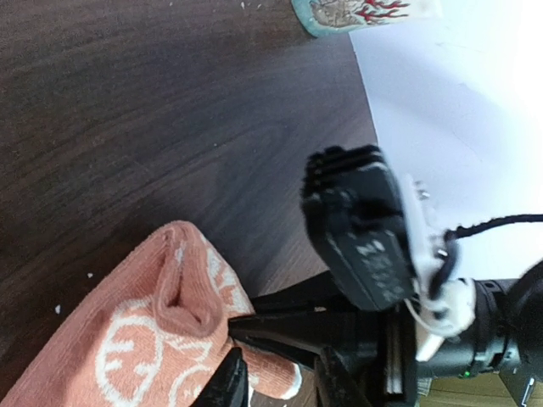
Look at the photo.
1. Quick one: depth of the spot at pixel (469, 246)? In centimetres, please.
49
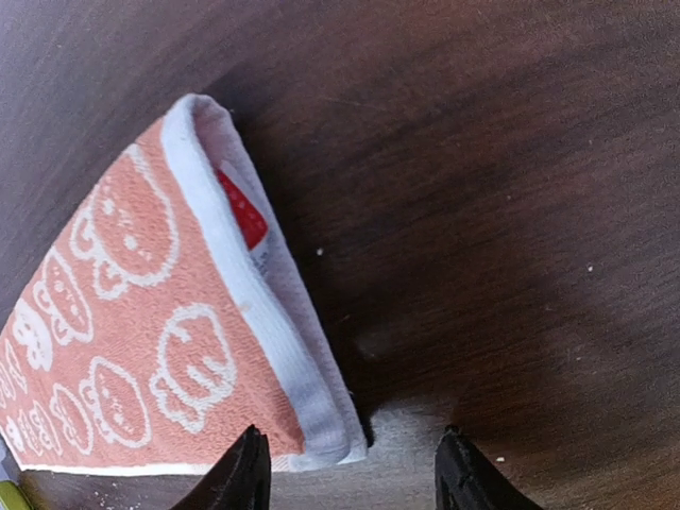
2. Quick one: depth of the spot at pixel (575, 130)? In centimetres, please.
8
